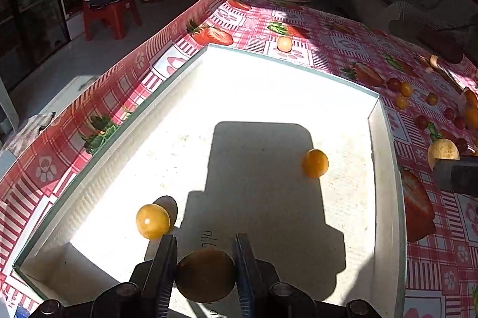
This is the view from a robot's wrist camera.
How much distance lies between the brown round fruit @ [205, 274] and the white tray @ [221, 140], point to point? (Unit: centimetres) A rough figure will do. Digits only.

13

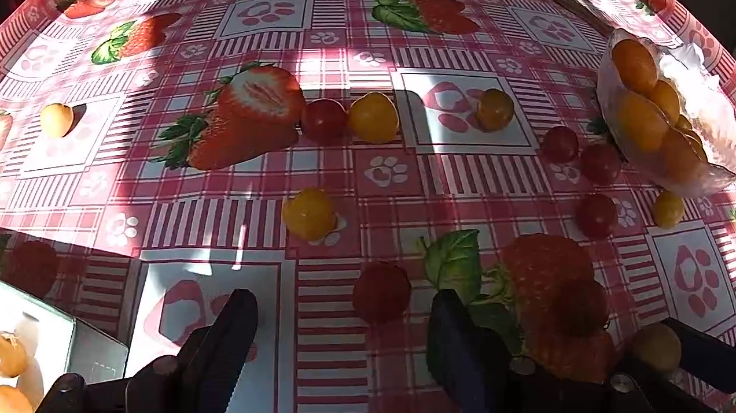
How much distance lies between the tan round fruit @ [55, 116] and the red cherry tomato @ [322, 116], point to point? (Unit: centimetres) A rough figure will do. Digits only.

18

